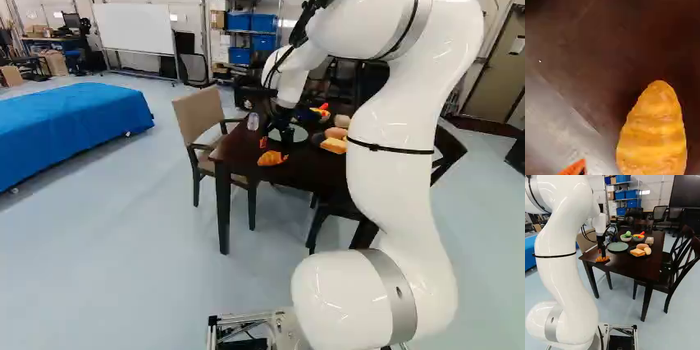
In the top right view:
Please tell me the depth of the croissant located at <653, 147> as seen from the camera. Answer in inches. 6.1
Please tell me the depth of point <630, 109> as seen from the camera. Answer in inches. 7.7
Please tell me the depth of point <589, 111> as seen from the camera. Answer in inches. 8.3
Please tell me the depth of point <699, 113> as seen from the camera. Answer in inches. 6.9
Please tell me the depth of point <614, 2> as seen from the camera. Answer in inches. 6.9
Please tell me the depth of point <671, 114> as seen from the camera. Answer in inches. 6.1
